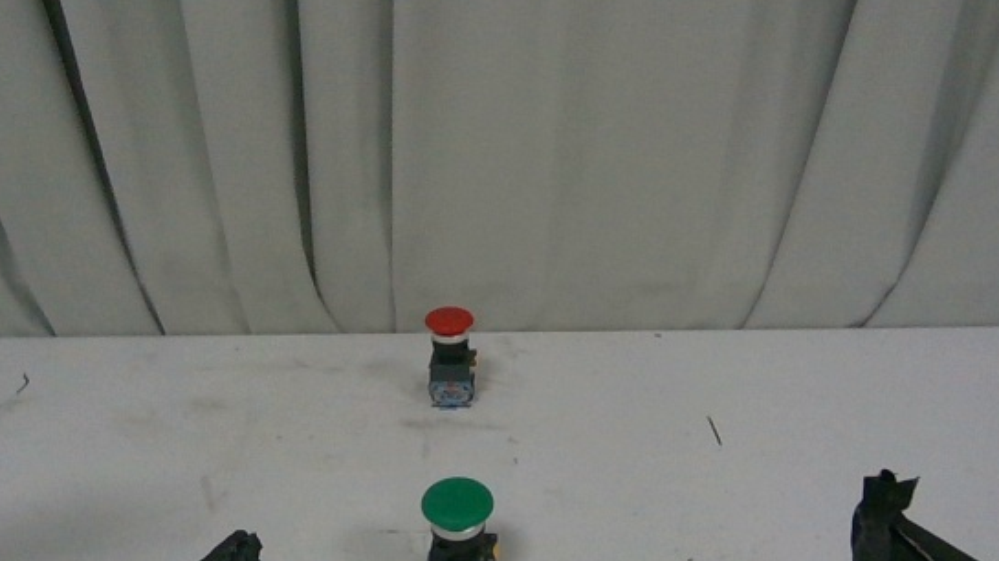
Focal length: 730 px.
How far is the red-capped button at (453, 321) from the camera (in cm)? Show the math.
Actual size ~ 3.7 cm
Edges: (426, 321), (473, 321)
Apparent size = 473 - 426 = 47 px
Depth = focal length * actual size / apparent size = 730 * 3.7 / 47 = 57.5 cm
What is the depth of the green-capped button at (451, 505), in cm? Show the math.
Actual size ~ 3.7 cm
Edges: (422, 505), (492, 505)
Apparent size = 492 - 422 = 70 px
Depth = focal length * actual size / apparent size = 730 * 3.7 / 70 = 38.6 cm
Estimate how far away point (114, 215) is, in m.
0.644
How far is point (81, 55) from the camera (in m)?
0.547
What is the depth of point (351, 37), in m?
0.542
